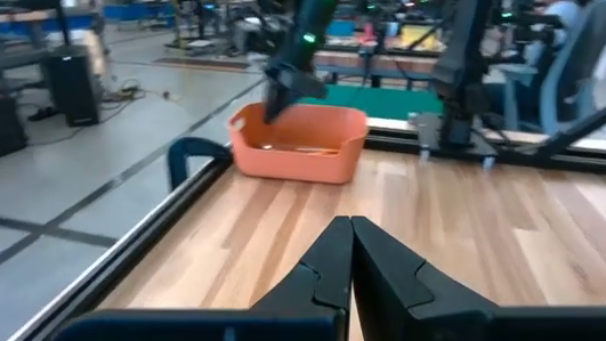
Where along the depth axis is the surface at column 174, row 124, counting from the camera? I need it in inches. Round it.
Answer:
roughly 131 inches
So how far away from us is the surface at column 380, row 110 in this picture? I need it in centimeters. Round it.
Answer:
roughly 157 centimeters
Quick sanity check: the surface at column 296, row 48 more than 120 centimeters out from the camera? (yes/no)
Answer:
no
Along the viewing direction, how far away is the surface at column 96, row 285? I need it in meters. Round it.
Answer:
roughly 0.34 meters
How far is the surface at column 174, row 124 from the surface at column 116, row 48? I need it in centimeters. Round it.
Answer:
roughly 306 centimeters
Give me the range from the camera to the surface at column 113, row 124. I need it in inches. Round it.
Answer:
roughly 129 inches
